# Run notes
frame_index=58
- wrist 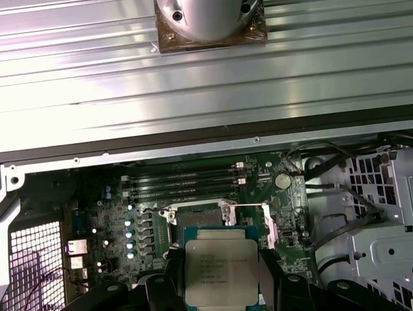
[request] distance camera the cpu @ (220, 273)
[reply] The depth is 146 mm.
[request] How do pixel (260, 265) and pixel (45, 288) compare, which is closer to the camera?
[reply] It's pixel (260, 265).
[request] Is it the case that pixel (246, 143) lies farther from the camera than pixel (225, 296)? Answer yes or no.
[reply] yes
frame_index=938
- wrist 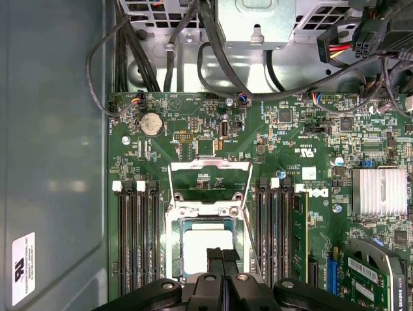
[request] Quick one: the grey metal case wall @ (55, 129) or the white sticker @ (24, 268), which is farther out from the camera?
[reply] Looks like the grey metal case wall.
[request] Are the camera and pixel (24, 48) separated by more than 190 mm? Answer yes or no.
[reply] no
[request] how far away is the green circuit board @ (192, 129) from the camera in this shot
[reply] Looks like 237 mm.
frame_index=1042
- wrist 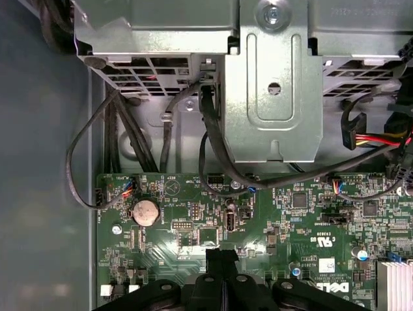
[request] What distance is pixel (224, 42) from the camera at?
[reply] Approximately 127 mm.
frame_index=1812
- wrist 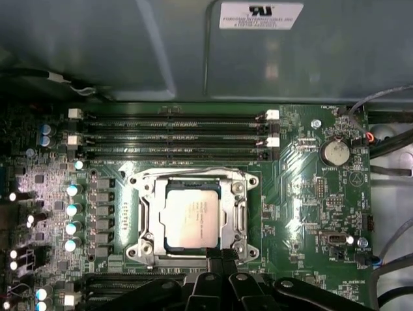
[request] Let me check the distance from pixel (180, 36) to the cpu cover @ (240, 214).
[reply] 133 mm or so.
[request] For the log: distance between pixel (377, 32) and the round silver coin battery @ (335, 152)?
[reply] They're about 107 mm apart.
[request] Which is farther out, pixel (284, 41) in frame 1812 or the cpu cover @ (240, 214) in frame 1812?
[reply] The farther one is the cpu cover @ (240, 214) in frame 1812.
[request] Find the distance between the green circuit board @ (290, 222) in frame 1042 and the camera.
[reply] Roughly 207 mm from the viewpoint.
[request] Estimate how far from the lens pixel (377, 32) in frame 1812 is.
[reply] Depth: 111 mm.
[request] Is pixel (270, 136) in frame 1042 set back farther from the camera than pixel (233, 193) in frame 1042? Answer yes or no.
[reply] no
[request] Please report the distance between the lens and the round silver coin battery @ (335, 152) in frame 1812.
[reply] Approximately 202 mm.
